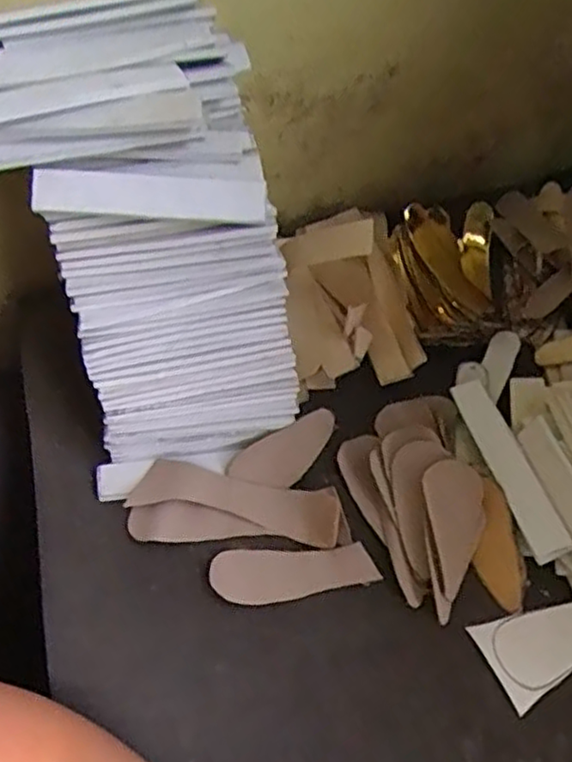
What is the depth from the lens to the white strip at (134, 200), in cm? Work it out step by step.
Edges: (31, 191), (267, 202)
True size parallel to the image plane ≈ 11.1 cm
Size in pixels = √((267 − 31)² + (202 − 191)²) = 236 px
Focal length ≈ 670 px
Distance = focal length × true size ÷ size in pixels = 670 × 11.1 ÷ 236 = 31.5 cm
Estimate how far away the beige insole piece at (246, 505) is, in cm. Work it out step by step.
Edges: (125, 500), (342, 514)
True size parallel to the image plane ≈ 12.0 cm
Size in pixels = √((342 − 125)² + (514 − 500)²) = 217 px
Distance = focal length × true size ÷ size in pixels = 670 × 12.0 ÷ 217 = 37.1 cm
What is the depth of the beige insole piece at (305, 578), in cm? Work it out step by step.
Edges: (208, 581), (379, 570)
True size parallel to the image plane ≈ 9.0 cm
Size in pixels = √((379 − 208)² + (581 − 570)²) = 171 px
Distance = focal length × true size ÷ size in pixels = 670 × 9.0 ÷ 171 = 35.3 cm
